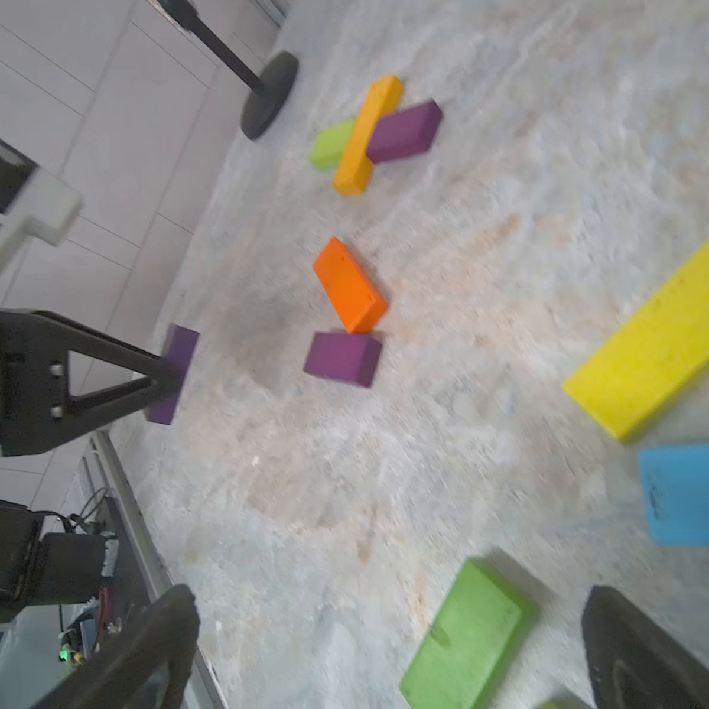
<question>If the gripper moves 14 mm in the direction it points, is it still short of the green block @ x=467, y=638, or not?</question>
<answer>yes</answer>
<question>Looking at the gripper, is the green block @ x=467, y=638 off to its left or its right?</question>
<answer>The side of the gripper that the green block @ x=467, y=638 is on is the right.</answer>
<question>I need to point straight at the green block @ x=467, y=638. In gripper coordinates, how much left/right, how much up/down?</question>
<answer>The sideways and vertical offset from the gripper's axis to the green block @ x=467, y=638 is 30 mm right and 70 mm down.</answer>
